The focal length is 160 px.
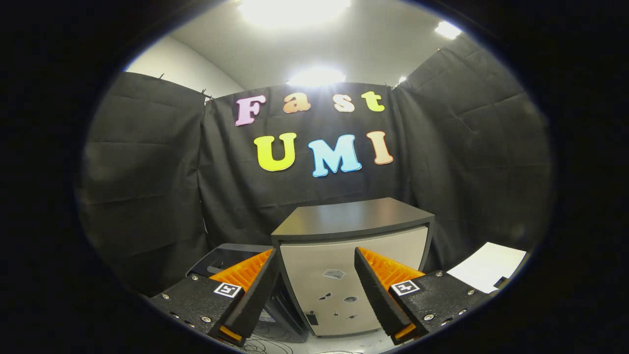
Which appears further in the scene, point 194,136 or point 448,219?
point 194,136

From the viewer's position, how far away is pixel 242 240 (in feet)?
3.378

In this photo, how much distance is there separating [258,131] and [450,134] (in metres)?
1.374

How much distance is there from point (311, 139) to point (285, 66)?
205.9 cm

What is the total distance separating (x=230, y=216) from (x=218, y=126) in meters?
0.808

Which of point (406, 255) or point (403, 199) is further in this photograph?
point (403, 199)

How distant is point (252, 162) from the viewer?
42.98 inches

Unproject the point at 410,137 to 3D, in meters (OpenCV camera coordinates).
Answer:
(0.726, -0.421, 1.085)

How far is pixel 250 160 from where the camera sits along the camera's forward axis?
1.089 m

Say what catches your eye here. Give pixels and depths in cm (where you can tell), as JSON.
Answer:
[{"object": "dark flat lid", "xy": [351, 218], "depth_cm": 40.4}, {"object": "small washing machine", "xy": [339, 275], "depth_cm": 33.0}, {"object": "white sheet", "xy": [486, 273]}, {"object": "dark basket-like container", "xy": [221, 255], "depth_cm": 58.7}]

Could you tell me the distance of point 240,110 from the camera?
3.567 ft

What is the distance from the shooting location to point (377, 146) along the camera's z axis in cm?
111.9

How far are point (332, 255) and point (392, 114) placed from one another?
1339 mm

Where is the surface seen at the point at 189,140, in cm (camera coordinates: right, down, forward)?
(-96.6, -36.6, 87.2)

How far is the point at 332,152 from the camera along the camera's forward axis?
3.691 feet

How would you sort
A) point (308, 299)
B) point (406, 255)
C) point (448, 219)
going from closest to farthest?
point (406, 255) < point (308, 299) < point (448, 219)

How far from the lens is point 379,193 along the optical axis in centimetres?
109.9

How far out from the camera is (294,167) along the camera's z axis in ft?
3.719
